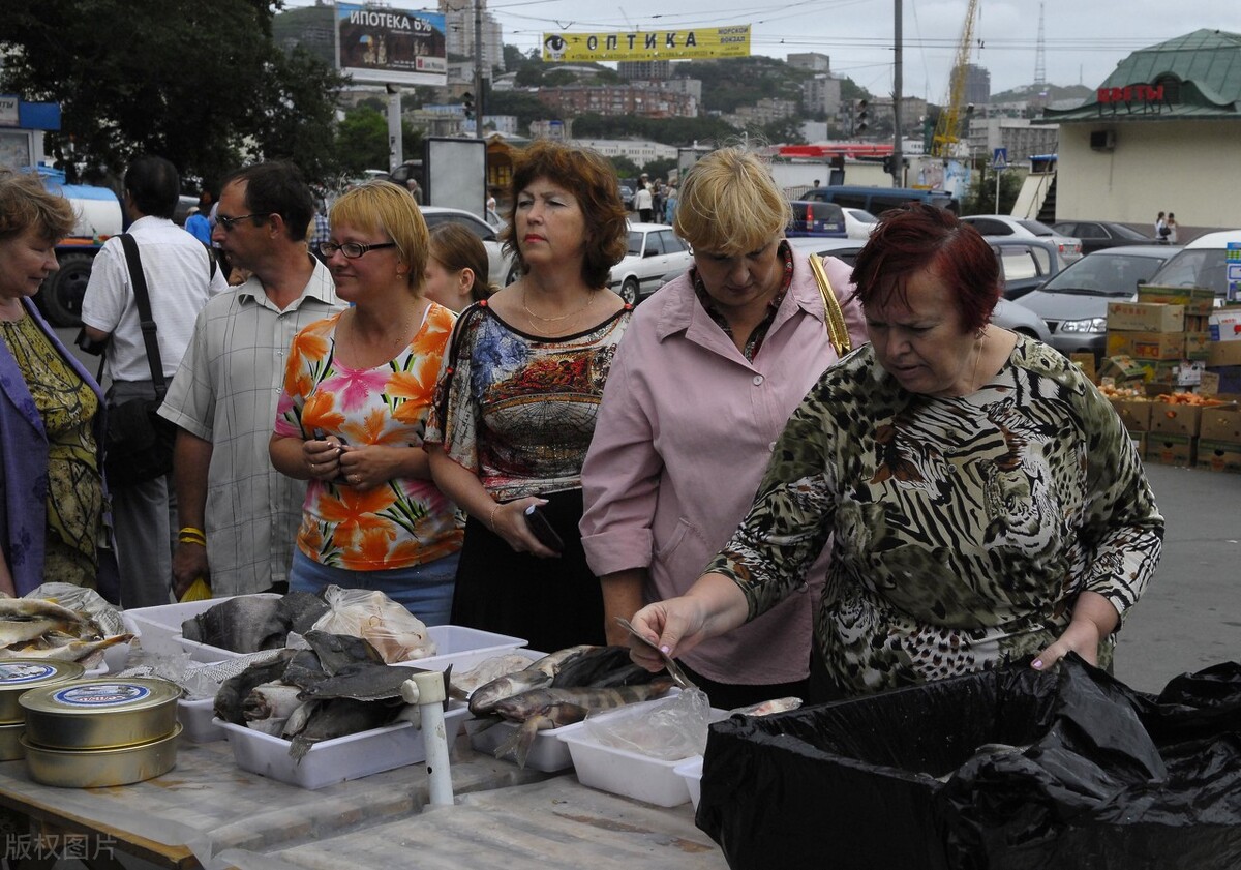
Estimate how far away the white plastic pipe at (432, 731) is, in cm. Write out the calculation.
Edge pixels: (421, 672), (439, 806)
Actual size ≈ 23.0 cm
Apparent size = √((439 - 421)² + (806 - 672)²) = 135 px
Focal length ≈ 1360 px
Distance from the camera = focal length × actual size / apparent size = 1360 × 23.0 / 135 = 231.7 cm
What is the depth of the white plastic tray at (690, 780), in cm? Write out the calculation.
Edge pixels: (699, 755), (695, 810)
Actual size ≈ 9.0 cm
Apparent size = √((699 - 695)² + (810 - 755)²) = 55 px
Distance from the camera = focal length × actual size / apparent size = 1360 × 9.0 / 55 = 222.5 cm
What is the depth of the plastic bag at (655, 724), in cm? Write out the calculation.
Edge pixels: (584, 732), (706, 695)
Actual size ≈ 22.9 cm
Apparent size = √((706 - 584)² + (732 - 695)²) = 127 px
Distance from the camera = focal length × actual size / apparent size = 1360 × 22.9 / 127 = 245.2 cm
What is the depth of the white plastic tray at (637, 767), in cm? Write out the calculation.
Edge pixels: (583, 785), (702, 747)
Actual size ≈ 21.3 cm
Apparent size = √((702 - 583)² + (785 - 747)²) = 125 px
Distance from the camera = focal length × actual size / apparent size = 1360 × 21.3 / 125 = 231.7 cm
